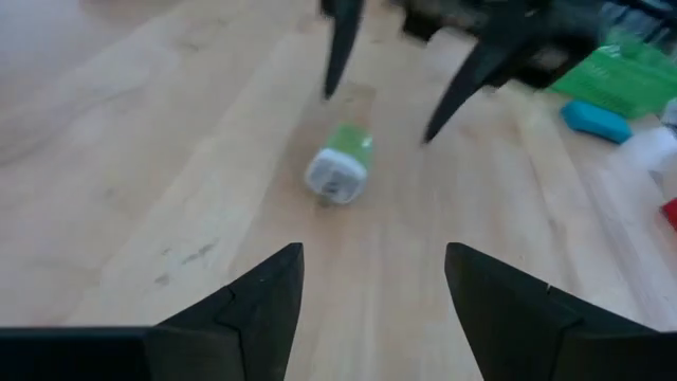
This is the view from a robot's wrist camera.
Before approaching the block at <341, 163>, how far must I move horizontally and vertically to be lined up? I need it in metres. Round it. 0.01 to the left, then 0.01 up
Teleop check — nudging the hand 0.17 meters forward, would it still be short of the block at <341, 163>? No
